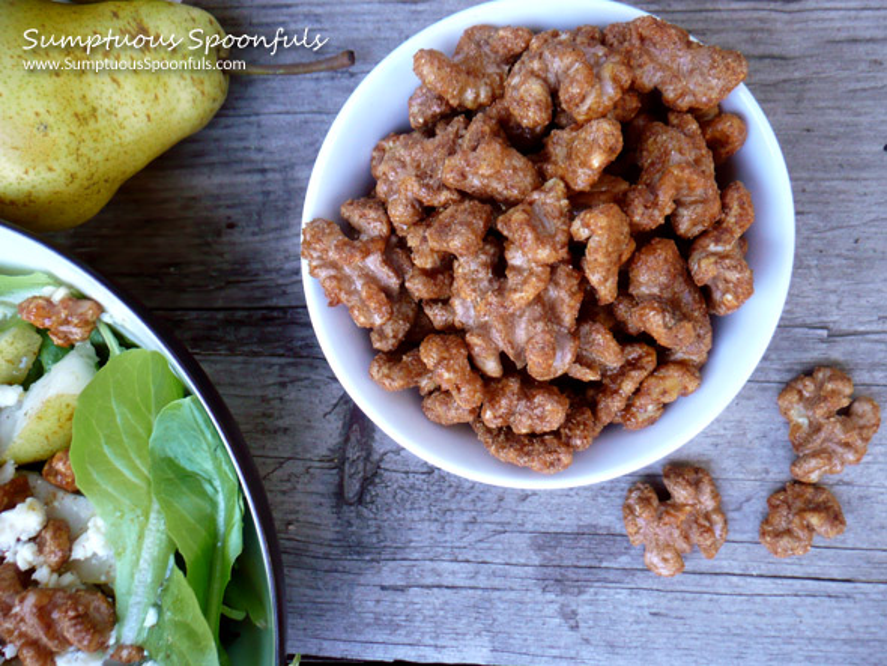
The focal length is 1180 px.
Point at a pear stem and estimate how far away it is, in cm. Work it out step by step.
Pixel: (296, 66)
Edges: (226, 72), (354, 60)
Apparent size = √((354 - 226)² + (72 - 60)²) = 129 px
Real size ≈ 3.5 cm
Distance from the camera = focal length · real size / apparent size = 1180 · 3.5 / 129 = 32.0 cm
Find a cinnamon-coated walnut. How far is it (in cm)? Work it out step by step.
Pixel: (675, 63)
Edges: (605, 32), (734, 87)
Apparent size = √((734 - 605)² + (87 - 32)²) = 140 px
Real size ≈ 3.2 cm
Distance from the camera = focal length · real size / apparent size = 1180 · 3.2 / 140 = 27.0 cm
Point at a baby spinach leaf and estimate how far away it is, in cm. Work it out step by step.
Pixel: (125, 475)
Edges: (119, 355), (137, 644)
Apparent size = √((137 - 119)² + (644 - 355)²) = 290 px
Real size ≈ 7.4 cm
Distance from the camera = focal length · real size / apparent size = 1180 · 7.4 / 290 = 30.1 cm
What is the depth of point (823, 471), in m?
0.327
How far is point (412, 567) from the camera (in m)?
0.343
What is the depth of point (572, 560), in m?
0.340
